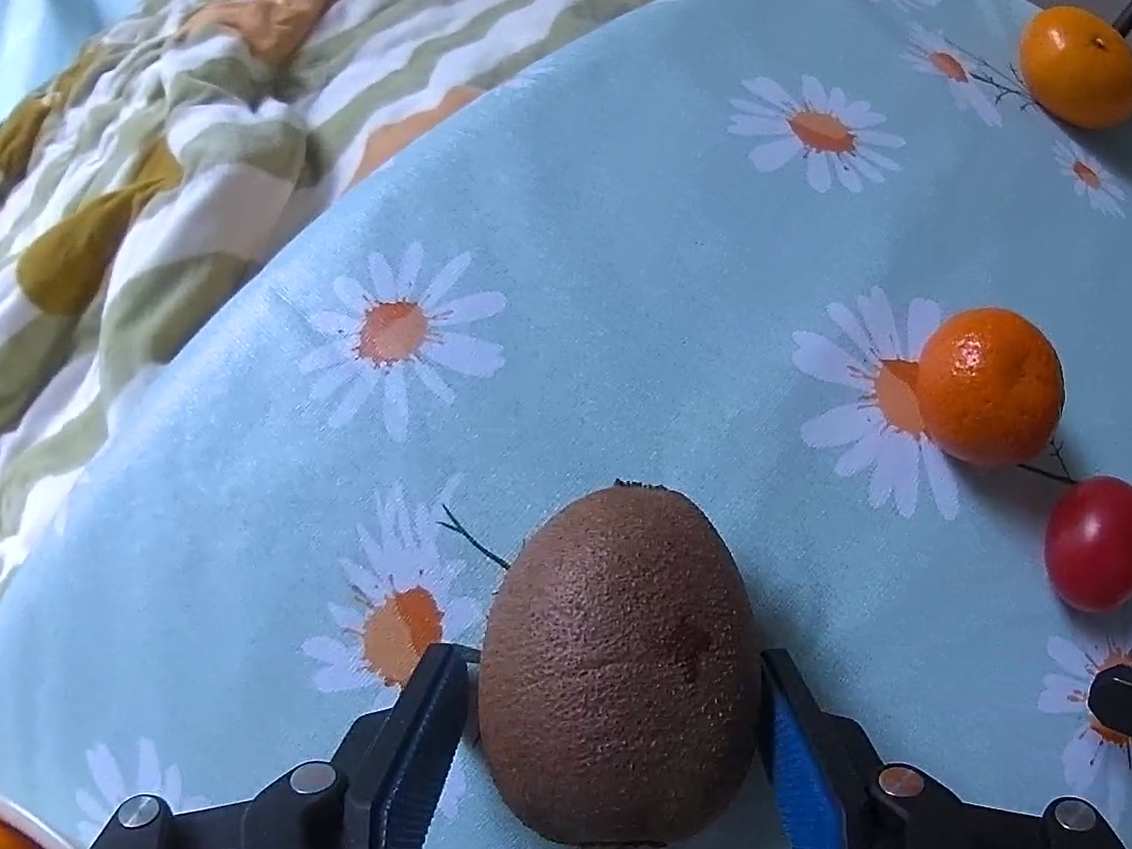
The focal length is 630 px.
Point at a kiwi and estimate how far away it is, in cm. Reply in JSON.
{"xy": [620, 666], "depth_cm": 9.2}
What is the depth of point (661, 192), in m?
0.16
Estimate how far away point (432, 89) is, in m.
0.38
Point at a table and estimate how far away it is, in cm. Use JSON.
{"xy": [615, 215], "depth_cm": 15.7}
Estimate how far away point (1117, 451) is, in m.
0.14
